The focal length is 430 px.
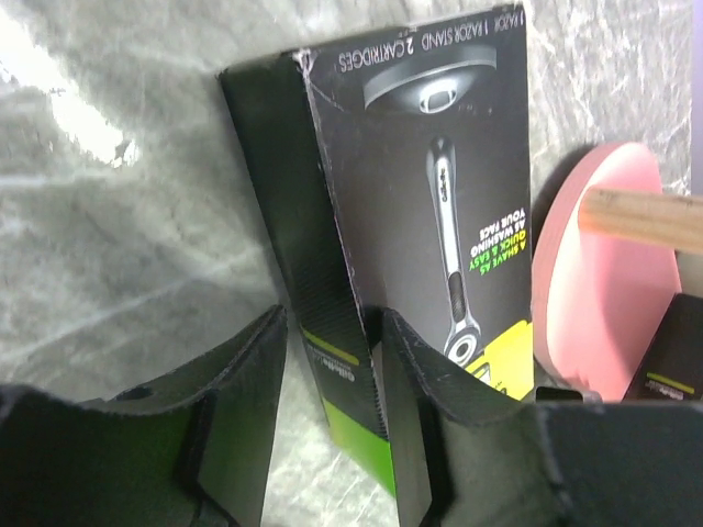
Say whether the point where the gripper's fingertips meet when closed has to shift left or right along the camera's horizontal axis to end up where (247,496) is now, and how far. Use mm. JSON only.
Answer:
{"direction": "left", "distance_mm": 17}

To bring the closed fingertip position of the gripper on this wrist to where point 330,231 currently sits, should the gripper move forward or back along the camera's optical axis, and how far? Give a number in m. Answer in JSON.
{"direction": "back", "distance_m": 0.018}

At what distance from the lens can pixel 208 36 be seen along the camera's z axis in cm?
14.0

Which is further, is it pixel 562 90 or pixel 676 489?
pixel 562 90

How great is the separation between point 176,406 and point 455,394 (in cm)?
4.6

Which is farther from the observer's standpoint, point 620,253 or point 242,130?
point 620,253

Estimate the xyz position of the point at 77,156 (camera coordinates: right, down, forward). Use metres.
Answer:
(-0.081, -0.033, 0.126)

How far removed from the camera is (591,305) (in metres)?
0.325

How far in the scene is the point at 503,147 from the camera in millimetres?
164

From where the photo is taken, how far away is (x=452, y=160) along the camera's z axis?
0.149 m

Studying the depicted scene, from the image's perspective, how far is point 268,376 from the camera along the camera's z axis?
0.384 ft

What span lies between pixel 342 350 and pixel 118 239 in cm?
8.6

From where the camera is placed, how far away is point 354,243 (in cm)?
13.2

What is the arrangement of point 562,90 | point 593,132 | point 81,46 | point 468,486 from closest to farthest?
point 468,486, point 81,46, point 562,90, point 593,132

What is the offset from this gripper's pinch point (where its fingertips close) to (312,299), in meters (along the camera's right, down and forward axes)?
(-0.008, -0.005, 0.012)

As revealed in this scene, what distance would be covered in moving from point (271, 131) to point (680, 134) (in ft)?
1.554

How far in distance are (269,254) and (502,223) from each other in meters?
0.096

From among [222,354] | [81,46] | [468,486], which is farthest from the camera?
[81,46]

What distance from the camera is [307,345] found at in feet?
0.611

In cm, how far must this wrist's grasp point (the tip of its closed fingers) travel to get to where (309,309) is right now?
2.0

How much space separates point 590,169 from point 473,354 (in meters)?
0.163

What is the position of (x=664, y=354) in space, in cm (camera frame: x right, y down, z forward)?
(31.0, 8.7, 42.0)

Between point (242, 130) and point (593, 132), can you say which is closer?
point (242, 130)

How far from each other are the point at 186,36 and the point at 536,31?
20.4 centimetres

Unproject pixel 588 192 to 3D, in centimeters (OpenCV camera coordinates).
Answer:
(15.0, -4.7, 26.9)

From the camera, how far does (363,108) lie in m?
0.122

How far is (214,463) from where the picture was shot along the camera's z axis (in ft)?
0.237
